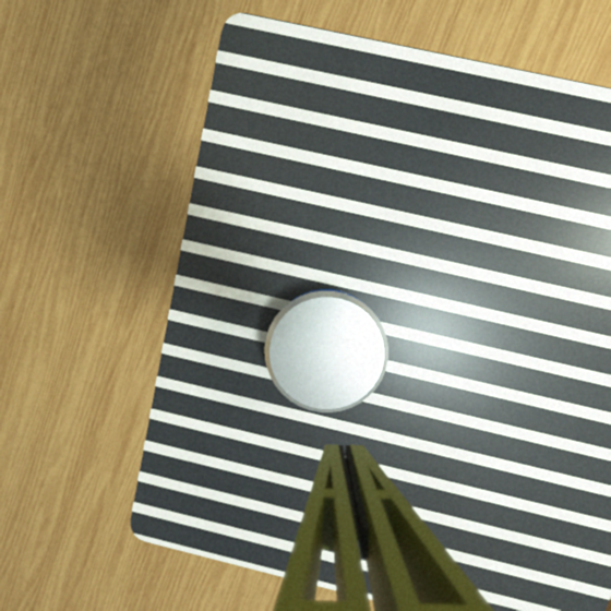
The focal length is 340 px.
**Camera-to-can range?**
I'd estimate 22.7 centimetres.

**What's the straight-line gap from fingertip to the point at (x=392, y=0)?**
29.7 centimetres away.

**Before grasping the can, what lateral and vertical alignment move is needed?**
You'd go 0.1 centimetres to the left and 0.9 centimetres up.

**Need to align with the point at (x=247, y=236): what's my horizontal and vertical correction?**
Translate 6.0 centimetres to the left and 9.1 centimetres up.

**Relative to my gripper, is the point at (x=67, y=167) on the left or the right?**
Left, as far as I can tell.

